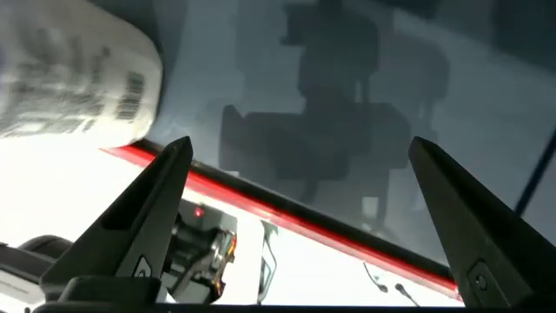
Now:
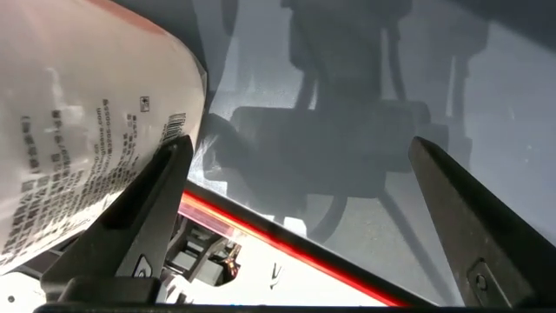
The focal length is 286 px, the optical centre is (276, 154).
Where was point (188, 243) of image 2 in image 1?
[172, 265]
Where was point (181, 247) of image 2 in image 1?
[164, 268]
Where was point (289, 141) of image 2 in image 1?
[197, 92]
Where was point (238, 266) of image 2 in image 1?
[224, 284]
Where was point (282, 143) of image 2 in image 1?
[192, 95]
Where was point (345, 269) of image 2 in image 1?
[257, 201]
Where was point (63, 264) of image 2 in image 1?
on the gripper
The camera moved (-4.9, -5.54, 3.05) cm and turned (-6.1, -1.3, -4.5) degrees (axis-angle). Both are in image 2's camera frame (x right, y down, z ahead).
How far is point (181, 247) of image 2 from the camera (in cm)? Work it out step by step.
Match in image 1: (164, 268)
Lens distortion: small
Without the rotation = (164, 268) rotated by (6.1, 1.3, 4.5) degrees = (168, 225)
Shift in y = 225 - 247 = -22 px
Pixels from centre = 225 - 154 = 71 px
Depth = (focal length * move down - pixels from centre * move ahead) / shift = (286 * (-5.54) - 71 * 3.05) / (-22) = (-1584.44 - 216.55) / (-22) = -1800.99 / (-22) = 81.9 cm
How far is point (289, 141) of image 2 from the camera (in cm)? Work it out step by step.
Match in image 1: (197, 92)
Lens distortion: small
Without the rotation = (197, 92) rotated by (6.1, 1.3, 4.5) degrees = (208, 54)
Shift in y = 54 - 141 = -87 px
Pixels from centre = 54 - 154 = -100 px
Depth = (focal length * move down - pixels from centre * move ahead) / shift = (286 * (-5.54) - (-100) * 3.05) / (-87) = (-1584.44 - (-305)) / (-87) = -1279.44 / (-87) = 14.7 cm
